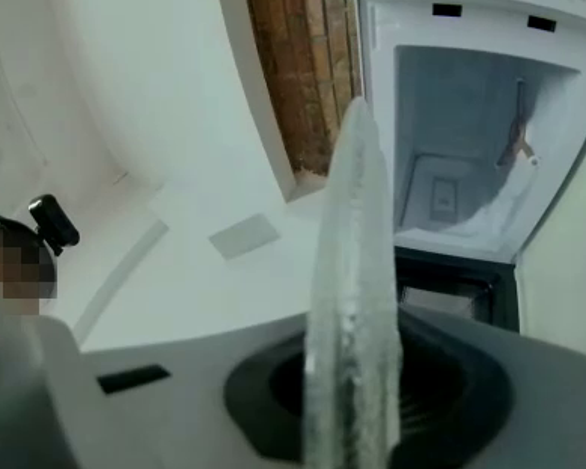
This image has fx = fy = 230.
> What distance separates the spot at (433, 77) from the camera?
Approximately 12.2 inches.
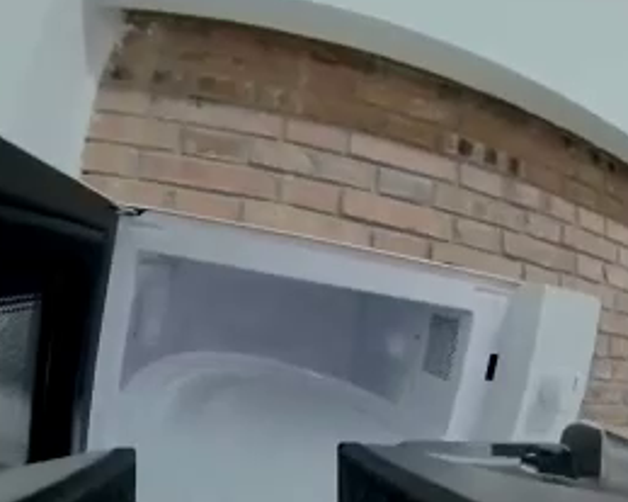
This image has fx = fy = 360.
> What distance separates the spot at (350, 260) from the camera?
Approximately 10.7 inches.
